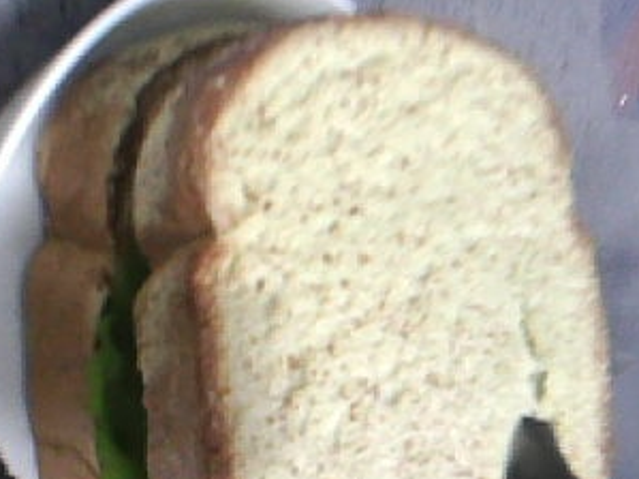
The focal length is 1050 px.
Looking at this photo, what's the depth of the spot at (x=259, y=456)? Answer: 16.3 cm, roughly.
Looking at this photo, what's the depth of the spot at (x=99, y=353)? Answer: 17.2 cm, roughly.
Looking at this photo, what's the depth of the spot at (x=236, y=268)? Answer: 16.0 cm, roughly.
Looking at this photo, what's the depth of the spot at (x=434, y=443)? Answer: 19.5 cm, roughly.
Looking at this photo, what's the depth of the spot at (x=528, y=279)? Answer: 21.7 cm, roughly.
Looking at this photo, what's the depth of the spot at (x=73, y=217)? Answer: 17.9 cm, roughly.
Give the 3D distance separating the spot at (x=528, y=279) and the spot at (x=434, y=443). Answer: Roughly 4.3 cm in a straight line.
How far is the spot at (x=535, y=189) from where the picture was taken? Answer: 21.9 cm or so.
